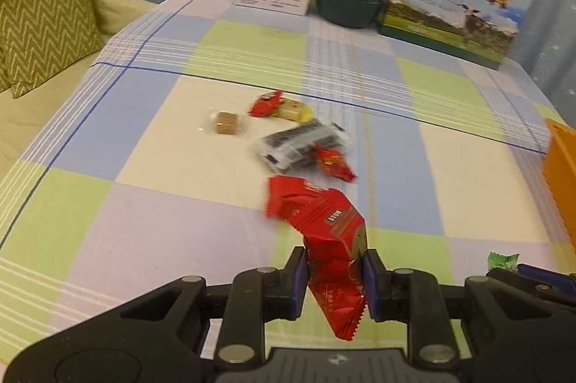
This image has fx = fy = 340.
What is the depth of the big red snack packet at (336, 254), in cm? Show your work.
Physical size ≈ 6.2 cm
Endpoints: (318, 196), (358, 322)
Apparent size = sqrt((358 - 318)^2 + (322 - 196)^2) = 132 px
Depth = focal length * physical size / apparent size = 340 * 6.2 / 132 = 16.0 cm
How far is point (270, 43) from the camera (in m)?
0.465
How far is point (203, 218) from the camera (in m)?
0.248
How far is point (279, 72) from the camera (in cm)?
41.4
